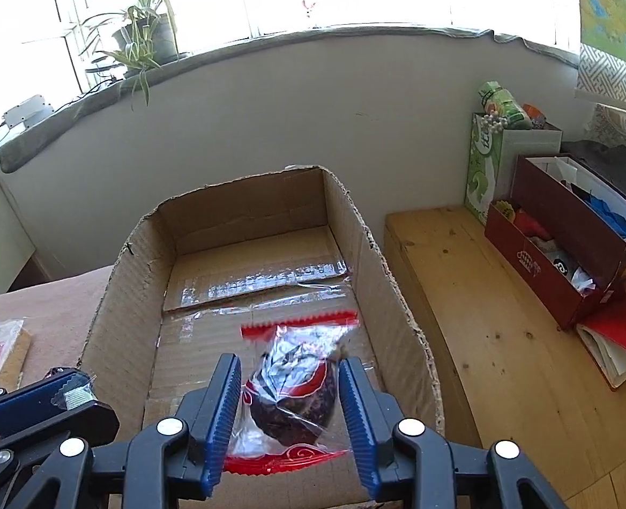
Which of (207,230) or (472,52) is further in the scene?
(472,52)

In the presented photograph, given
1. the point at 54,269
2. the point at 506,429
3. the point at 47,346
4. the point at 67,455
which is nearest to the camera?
the point at 67,455

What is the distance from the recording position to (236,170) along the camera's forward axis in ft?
2.196

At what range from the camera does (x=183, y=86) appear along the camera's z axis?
548 millimetres

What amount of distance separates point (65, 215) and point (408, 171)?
2.763 ft

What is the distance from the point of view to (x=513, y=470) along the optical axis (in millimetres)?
55

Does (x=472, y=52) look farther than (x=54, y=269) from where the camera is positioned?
No

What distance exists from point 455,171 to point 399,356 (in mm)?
698

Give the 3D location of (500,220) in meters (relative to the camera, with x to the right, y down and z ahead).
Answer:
(0.390, -0.077, 0.606)

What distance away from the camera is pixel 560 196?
473 millimetres

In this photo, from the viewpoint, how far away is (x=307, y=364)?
10.1 cm

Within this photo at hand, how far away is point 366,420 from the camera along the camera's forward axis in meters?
0.080

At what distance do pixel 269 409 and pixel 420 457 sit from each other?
1.93 inches

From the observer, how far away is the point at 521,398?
38.4 cm

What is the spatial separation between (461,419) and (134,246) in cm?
47.5

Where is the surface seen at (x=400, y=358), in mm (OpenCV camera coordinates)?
(44, 50, 154)

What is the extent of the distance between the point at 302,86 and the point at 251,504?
0.643 meters

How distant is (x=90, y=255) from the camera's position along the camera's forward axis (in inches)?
28.98

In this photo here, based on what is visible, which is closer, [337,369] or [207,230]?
[337,369]

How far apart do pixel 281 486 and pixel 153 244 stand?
0.740 ft

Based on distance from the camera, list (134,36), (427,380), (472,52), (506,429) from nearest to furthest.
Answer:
(427,380) → (506,429) → (134,36) → (472,52)

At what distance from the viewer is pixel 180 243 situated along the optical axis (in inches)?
12.09

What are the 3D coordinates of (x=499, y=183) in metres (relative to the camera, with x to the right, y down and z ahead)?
(0.403, -0.158, 0.623)
